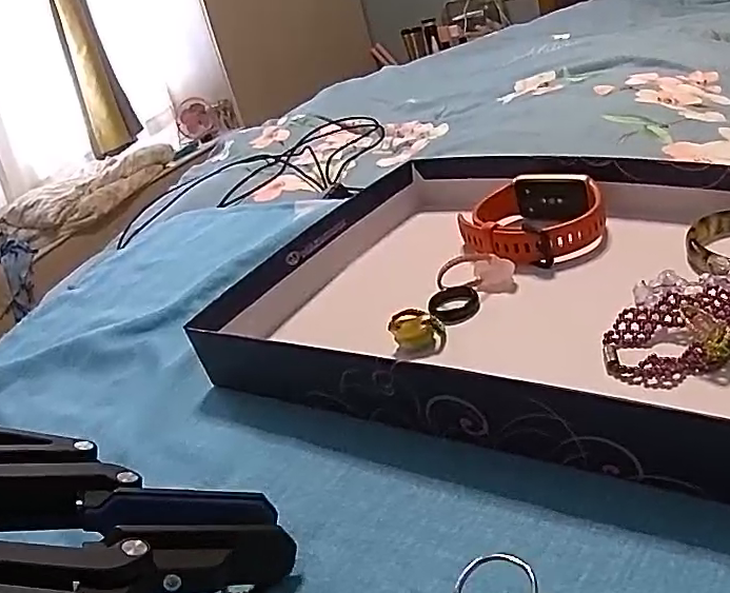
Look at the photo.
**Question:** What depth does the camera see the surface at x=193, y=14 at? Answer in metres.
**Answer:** 2.395 m.

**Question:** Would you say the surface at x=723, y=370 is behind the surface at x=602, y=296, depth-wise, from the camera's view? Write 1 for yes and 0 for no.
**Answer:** 0

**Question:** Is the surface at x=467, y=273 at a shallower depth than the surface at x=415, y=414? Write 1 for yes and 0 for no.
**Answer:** 0

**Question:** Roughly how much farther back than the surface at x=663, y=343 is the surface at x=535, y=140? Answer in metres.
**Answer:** Estimated 0.382 m.

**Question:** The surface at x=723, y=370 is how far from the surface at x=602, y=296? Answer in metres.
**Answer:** About 0.069 m apart.

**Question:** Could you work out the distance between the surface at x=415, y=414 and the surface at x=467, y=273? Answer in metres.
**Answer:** About 0.110 m, straight-line.

